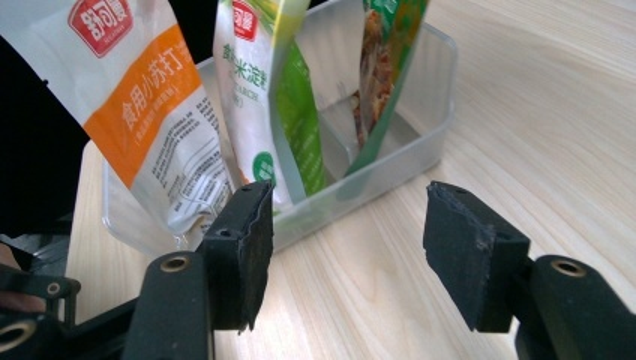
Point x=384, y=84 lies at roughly 0.195 metres from the camera.
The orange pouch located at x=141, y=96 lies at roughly 0.174 metres from the camera.
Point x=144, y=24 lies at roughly 0.181 metres from the camera.
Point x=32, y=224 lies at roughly 1.039 metres from the camera.
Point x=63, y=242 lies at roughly 1.193 metres from the camera.
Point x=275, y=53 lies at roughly 0.146 metres from the camera.
